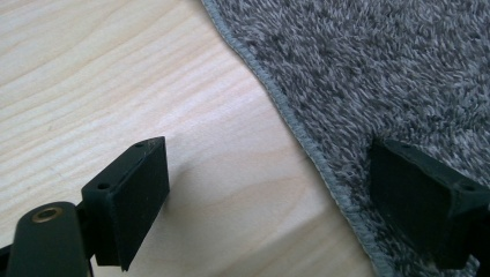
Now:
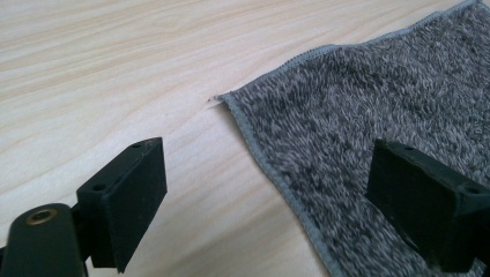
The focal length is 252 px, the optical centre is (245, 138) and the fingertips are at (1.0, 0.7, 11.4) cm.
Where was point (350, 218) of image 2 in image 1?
[322, 82]
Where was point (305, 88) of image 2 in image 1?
out of view
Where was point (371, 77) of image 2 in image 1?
out of view
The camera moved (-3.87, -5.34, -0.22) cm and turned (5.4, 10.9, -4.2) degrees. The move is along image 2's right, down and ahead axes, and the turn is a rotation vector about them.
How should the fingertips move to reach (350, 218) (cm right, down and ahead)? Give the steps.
Same point in image 1: (322, 82)
Lens distortion: small
With the camera's turn undone = (322, 82) rotated by (-5.4, -10.9, 4.2) degrees = (274, 112)
Shift in y = 112 - 218 = -106 px
Pixels from centre = 112 - 138 = -26 px
Depth = (focal length · move down - pixels from centre · move ahead) / shift = (252 · (-5.34) - (-26) · (-0.22)) / (-106) = (-1345.68 - 5.72) / (-106) = -1351.4 / (-106) = 12.7 cm
Right of the camera = (x - centre x) · depth / focal length = (350 - 245) · 12.7 / 252 = 5.3 cm
Down from the camera = (y - centre y) · depth / focal length = (218 - 138) · 12.7 / 252 = 4.0 cm
Offset = (right, down, depth) - fingertips = (5.3, 4.0, 12.7) - (1.0, 0.7, 11.4) = (4.3, 3.3, 1.3) cm
Between the fingers? no
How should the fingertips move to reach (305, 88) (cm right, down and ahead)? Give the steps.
Same point in image 1: out of view, so can't triangulate
Depth ≈ 14.7 cm
Right of the camera = (x - centre x) · depth / focal length = (305 - 245) · 14.7 / 252 = 3.5 cm
Down from the camera = (y - centre y) · depth / focal length = (88 - 138) · 14.7 / 252 = -2.9 cm
Offset = (right, down, depth) - fingertips = (3.5, -2.9, 14.7) - (1.0, 0.7, 11.4) = (2.5, -3.6, 3.3) cm
Between the fingers? no
